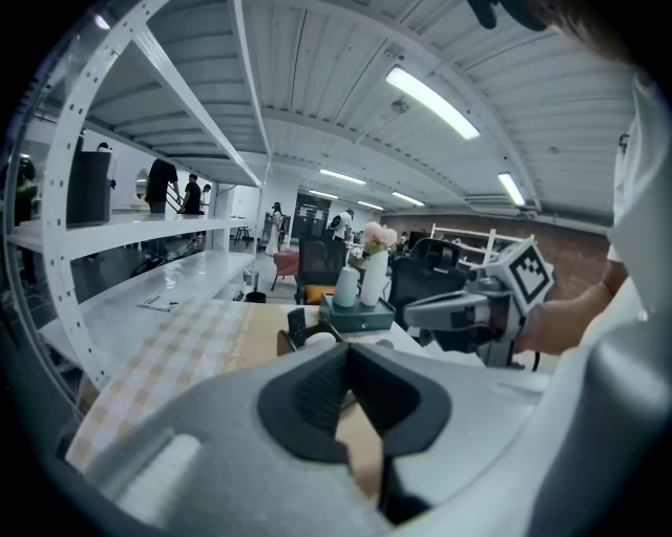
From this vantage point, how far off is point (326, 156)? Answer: It's about 3.375 m away.
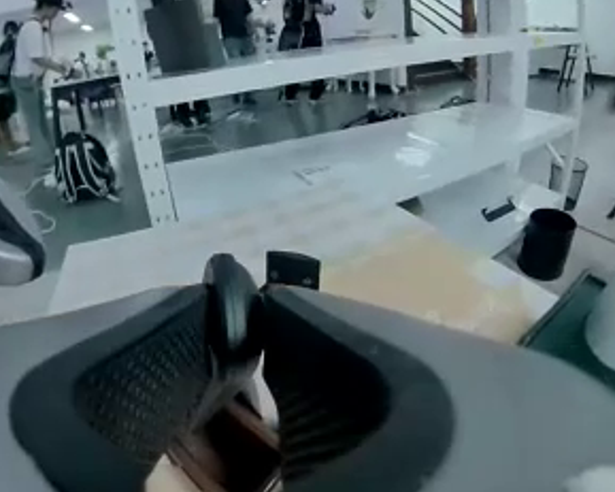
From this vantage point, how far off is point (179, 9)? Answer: It's about 0.490 m away.
